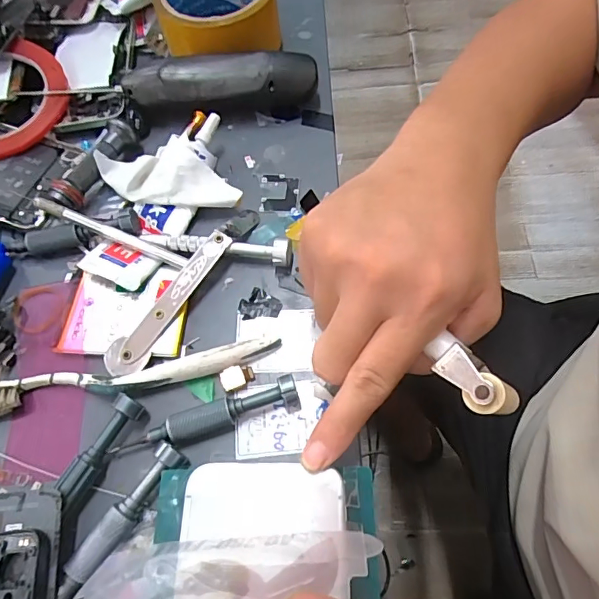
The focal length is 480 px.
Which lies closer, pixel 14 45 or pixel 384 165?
pixel 384 165

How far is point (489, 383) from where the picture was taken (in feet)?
0.58

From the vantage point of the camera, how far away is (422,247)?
204mm

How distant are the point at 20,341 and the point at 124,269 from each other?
7.8 cm

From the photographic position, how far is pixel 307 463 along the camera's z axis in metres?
0.23

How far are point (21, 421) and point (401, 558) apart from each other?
0.79 meters

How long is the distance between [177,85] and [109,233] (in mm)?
127

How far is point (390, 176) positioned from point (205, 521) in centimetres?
18.9

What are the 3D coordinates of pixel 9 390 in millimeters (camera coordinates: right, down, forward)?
(-167, 52, 277)

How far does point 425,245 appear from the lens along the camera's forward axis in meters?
0.20

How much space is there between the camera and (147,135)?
0.37m

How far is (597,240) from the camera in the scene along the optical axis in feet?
3.64

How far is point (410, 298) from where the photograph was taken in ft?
0.67

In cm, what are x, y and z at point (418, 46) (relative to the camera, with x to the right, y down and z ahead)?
(37.3, -79.3, 148.6)

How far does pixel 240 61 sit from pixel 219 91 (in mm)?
27

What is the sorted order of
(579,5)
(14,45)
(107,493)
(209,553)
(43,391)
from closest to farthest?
(209,553), (107,493), (43,391), (579,5), (14,45)

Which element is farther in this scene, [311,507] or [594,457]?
[594,457]

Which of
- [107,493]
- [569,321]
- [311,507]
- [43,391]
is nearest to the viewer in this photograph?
[311,507]

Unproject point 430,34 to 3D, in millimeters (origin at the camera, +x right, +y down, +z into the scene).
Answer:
(421, -850, 1521)

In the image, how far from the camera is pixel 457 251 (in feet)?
0.68

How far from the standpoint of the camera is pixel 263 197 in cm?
33.8

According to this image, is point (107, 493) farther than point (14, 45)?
No

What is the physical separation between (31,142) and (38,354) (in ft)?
0.57
